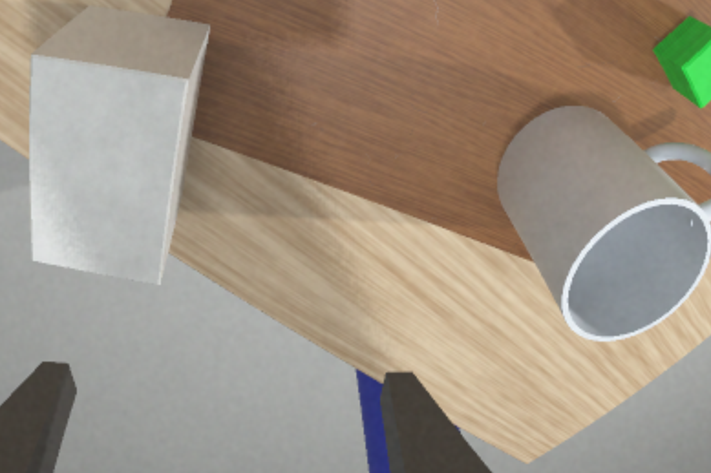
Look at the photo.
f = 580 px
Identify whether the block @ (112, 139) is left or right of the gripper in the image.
Left

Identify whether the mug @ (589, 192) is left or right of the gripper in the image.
Right

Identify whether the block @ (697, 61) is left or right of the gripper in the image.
Right

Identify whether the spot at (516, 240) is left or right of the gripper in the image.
Right

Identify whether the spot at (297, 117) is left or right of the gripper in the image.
Right

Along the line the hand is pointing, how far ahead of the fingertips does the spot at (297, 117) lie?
19.5 cm

